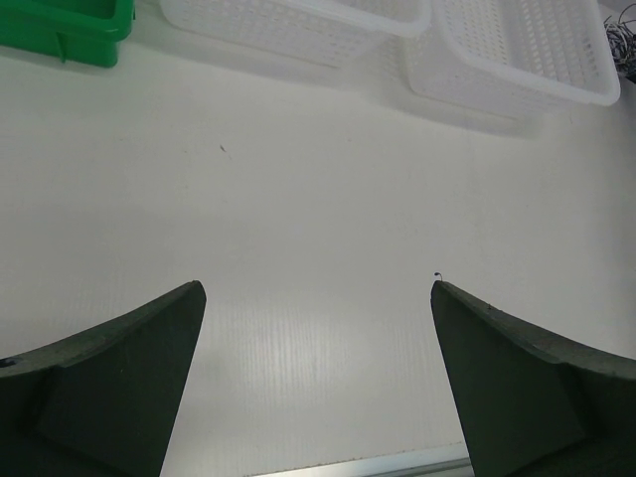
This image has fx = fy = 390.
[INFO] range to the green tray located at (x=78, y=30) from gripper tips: 27.3cm
